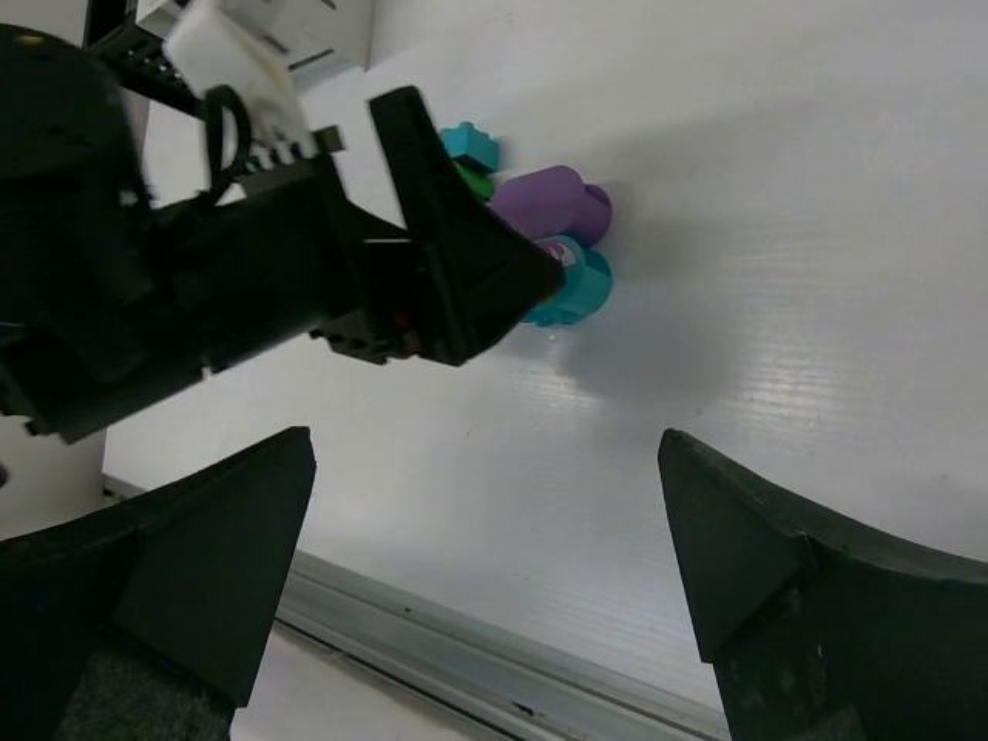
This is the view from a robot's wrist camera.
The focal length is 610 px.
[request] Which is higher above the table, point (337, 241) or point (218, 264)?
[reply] Point (218, 264).
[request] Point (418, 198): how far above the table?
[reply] 146 millimetres.
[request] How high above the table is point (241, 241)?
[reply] 188 millimetres.
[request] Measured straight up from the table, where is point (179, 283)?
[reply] 204 millimetres.
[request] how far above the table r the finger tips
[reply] 175 millimetres.
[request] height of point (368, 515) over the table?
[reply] 0 millimetres.
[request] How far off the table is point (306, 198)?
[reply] 169 millimetres.
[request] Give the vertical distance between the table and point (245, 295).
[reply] 184 millimetres.
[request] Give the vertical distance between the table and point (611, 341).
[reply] 0 millimetres.
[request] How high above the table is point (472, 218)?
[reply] 115 millimetres.
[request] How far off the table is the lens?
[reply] 292 millimetres.
